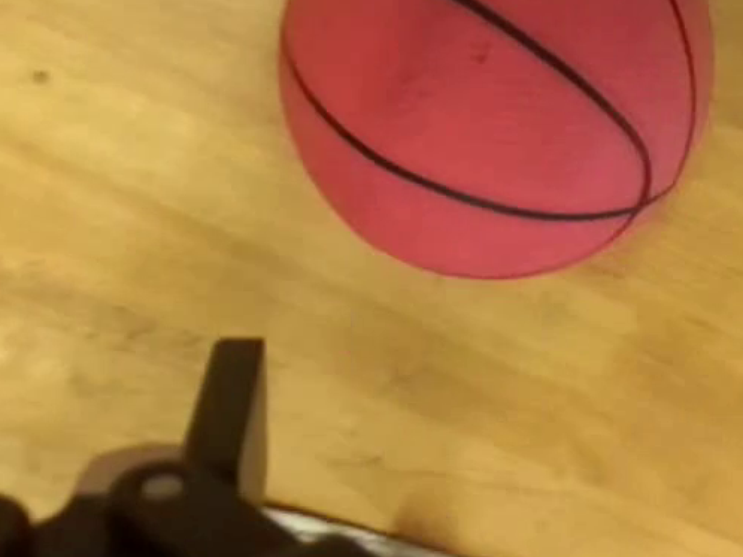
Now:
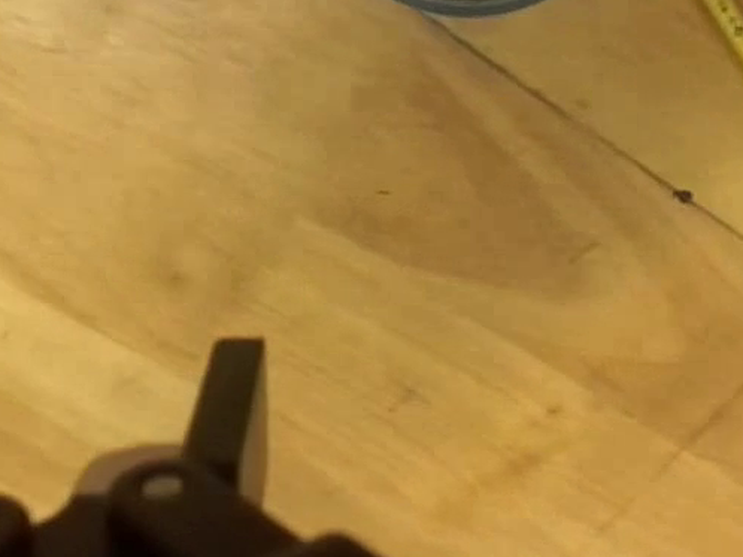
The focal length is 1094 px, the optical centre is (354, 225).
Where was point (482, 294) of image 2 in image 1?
out of view
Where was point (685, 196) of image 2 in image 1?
out of view
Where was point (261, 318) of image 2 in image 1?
[679, 230]
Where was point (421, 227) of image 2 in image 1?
out of view
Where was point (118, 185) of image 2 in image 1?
hidden
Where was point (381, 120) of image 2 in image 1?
out of view
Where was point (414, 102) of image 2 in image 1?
out of view
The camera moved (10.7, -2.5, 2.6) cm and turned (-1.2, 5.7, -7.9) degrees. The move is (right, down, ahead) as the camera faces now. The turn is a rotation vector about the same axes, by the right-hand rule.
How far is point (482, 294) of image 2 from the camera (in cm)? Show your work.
Same point in image 1: out of view, so can't triangulate
Depth ~ 36.9 cm
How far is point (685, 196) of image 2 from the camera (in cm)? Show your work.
Same point in image 1: out of view, so can't triangulate
Depth ~ 35.4 cm
